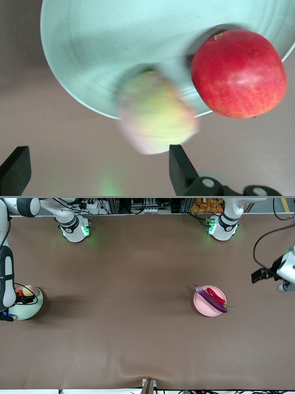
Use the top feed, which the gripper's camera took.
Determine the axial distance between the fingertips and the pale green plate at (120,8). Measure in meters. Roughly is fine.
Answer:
0.05
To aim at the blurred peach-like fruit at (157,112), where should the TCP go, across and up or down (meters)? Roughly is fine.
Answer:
0.05 to the right, 0.01 up
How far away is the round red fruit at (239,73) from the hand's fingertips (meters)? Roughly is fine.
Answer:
0.12
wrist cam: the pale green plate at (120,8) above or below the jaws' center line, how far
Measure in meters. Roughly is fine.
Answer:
0.10 up
